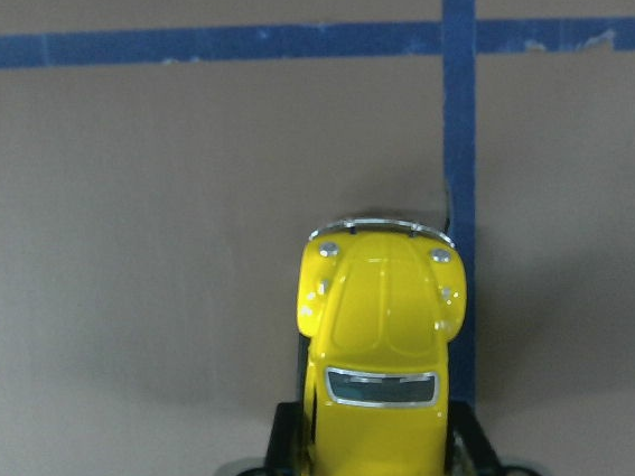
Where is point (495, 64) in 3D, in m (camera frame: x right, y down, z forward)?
(0.054, -0.052, 0.156)

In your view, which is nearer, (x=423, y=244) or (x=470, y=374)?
(x=423, y=244)

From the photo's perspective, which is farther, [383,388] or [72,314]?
[72,314]

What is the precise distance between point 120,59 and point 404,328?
115 millimetres

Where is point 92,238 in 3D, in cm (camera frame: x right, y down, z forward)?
(-7.0, 0.0, 16.4)

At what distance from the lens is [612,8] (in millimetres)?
154

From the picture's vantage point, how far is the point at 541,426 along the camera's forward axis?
17.0 cm

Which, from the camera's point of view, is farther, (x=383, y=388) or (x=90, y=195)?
(x=90, y=195)

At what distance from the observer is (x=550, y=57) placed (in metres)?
0.156

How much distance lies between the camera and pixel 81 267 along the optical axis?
0.166m

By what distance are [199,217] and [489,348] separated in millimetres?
102

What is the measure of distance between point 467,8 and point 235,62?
2.79 inches

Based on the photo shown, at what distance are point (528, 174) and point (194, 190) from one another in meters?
0.104

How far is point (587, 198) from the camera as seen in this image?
16.1 cm

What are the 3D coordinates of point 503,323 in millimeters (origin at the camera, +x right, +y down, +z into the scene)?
(60, 28, 166)

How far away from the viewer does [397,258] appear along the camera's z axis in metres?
0.139

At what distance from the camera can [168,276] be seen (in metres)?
0.166

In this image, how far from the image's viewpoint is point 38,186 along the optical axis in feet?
0.534

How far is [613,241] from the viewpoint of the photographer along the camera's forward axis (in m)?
0.162

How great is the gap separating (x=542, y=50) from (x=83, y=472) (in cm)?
19.9

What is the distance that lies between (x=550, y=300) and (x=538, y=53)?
7.7 cm
